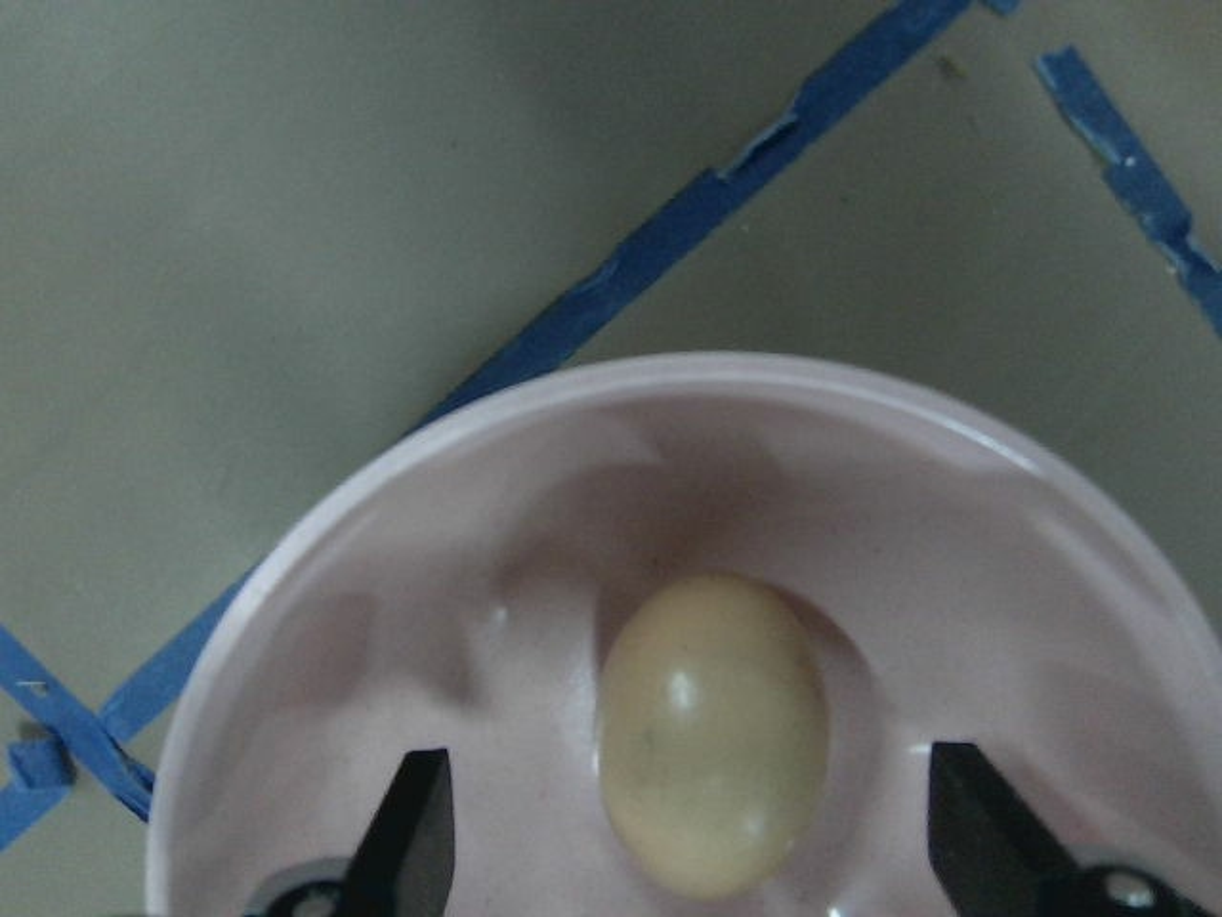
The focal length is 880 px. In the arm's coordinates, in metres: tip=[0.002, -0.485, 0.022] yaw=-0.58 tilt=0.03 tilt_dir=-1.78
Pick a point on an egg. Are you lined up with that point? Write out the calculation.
Egg: at (711, 688)
Where the gripper would land: (684, 778)
Offset right in the picture ≈ 0.003 m
Offset up in the picture ≈ 0.021 m
Picture right, in the arm's axes = (cos(yaw), sin(yaw)) = (cos(-0.58), sin(-0.58)) = (0.836, -0.548)
Picture up, in the arm's axes = (-sin(yaw), cos(yaw)) = (0.548, 0.836)
Move = offset right · picture right + offset up · picture up = 0.003 · (0.836, -0.548) + 0.021 · (0.548, 0.836) = (0.014, 0.016) m
New position = tip + move = (0.002, -0.485) + (0.014, 0.016) = (0.016, -0.469) m
Length of the move = √(0.014² + 0.016²) = 0.021 m
Lined up (within 0.02 m)? 0.021 ≥ 0.02, so no
